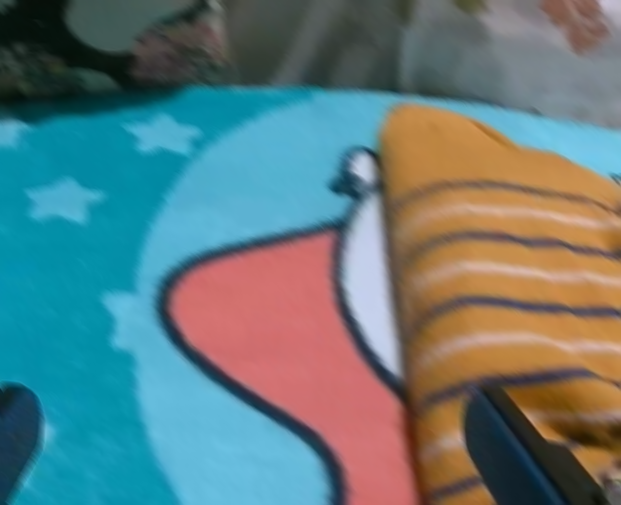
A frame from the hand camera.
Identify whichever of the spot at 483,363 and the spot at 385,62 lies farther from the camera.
the spot at 385,62

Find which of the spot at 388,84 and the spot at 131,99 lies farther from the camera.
the spot at 388,84

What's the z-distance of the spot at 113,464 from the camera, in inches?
around 8.2 inches

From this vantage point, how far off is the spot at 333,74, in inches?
around 19.7 inches

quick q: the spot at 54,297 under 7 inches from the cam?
no

